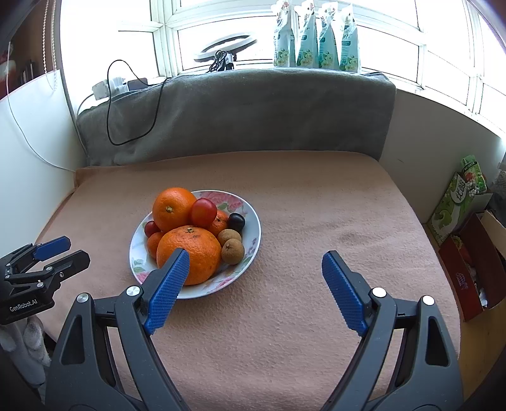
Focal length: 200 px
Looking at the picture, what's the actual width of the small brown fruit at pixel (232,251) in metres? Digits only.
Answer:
0.024
